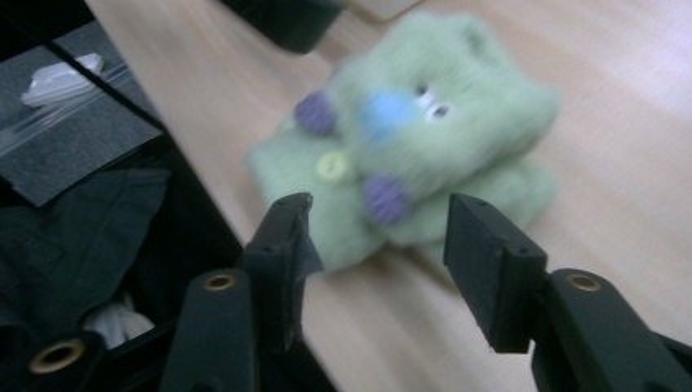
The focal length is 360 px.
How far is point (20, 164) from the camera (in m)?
1.062
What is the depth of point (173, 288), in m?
0.227
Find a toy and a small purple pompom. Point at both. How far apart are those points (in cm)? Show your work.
Toy: pixel (418, 126), depth ≈ 11.6 cm
Small purple pompom: pixel (314, 113), depth ≈ 11.6 cm
Offset in the image plane ≈ 3.4 cm
Depth offset = 11.6 − 11.6 = 0.0 cm
Distance = √(offset in the image plane² + depth offset²) = √(3.4² + 0.0²) = 3.4 cm
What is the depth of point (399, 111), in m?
0.119
